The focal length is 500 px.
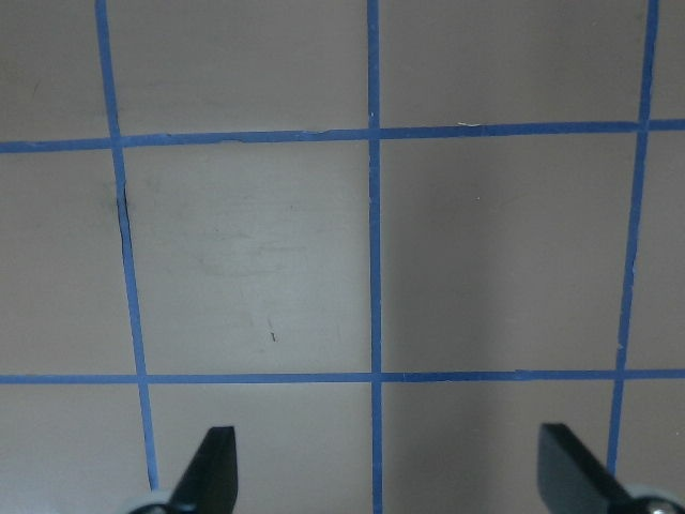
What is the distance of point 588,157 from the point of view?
1.474 feet

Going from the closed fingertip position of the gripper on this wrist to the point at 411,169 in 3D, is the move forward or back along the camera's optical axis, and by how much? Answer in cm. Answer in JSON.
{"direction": "forward", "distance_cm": 29.6}

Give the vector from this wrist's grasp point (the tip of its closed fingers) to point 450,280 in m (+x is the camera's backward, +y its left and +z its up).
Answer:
(-0.316, -0.087, 0.036)

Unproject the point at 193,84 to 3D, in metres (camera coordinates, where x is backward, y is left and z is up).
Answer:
(-0.448, 0.139, 0.156)

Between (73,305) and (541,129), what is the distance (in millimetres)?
480

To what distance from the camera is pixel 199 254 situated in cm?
48.0

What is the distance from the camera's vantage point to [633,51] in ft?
1.41

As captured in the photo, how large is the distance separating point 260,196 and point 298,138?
64 mm

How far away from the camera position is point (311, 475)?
0.52m

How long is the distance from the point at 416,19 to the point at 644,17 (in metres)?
0.20

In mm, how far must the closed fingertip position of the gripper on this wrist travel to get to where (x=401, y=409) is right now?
360

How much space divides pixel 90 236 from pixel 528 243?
42.0cm

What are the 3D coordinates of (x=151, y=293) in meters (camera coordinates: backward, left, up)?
(-0.489, 0.193, -0.037)

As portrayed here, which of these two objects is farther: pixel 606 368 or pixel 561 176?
pixel 606 368

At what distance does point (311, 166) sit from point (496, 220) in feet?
0.59

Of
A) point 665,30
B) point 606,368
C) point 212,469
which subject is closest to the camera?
point 212,469

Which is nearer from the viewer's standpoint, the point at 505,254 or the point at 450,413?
the point at 505,254

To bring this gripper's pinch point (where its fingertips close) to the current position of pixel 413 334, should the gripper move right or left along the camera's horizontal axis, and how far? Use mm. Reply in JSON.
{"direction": "right", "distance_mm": 54}

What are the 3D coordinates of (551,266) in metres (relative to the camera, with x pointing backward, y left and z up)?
(-0.470, -0.194, -0.009)

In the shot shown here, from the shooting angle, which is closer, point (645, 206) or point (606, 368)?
point (645, 206)

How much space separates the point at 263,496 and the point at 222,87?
41.9 cm

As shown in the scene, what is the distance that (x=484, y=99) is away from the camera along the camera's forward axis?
0.44 metres

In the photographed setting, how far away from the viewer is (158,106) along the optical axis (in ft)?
1.49

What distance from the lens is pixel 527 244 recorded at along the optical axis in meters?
0.47

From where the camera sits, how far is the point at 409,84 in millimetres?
442

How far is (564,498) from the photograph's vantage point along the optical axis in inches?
5.01

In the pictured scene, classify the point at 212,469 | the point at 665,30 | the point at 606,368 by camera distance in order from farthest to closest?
1. the point at 606,368
2. the point at 665,30
3. the point at 212,469
